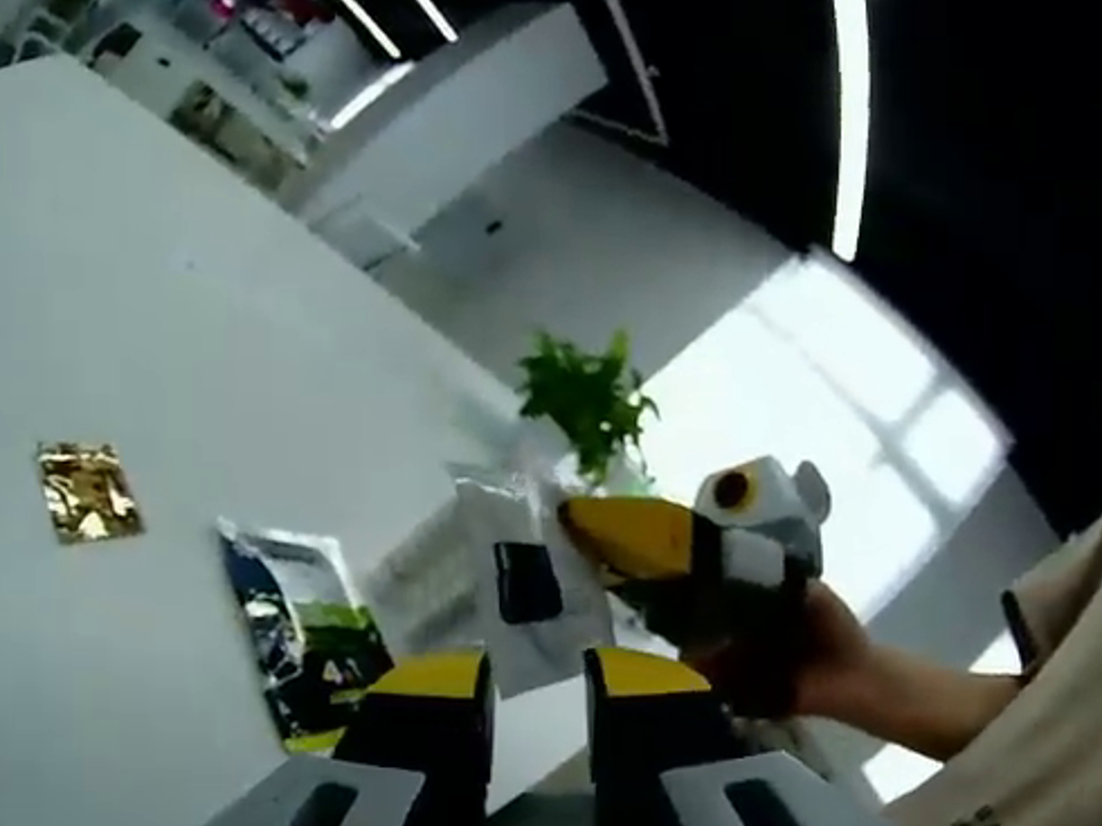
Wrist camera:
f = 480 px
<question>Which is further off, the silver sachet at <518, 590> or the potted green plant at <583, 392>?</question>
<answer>The potted green plant.</answer>
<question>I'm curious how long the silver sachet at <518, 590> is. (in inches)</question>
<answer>2.6 in.</answer>
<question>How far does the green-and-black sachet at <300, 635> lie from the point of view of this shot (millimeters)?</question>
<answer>263 mm.</answer>
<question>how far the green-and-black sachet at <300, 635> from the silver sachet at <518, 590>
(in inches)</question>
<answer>8.5 in.</answer>
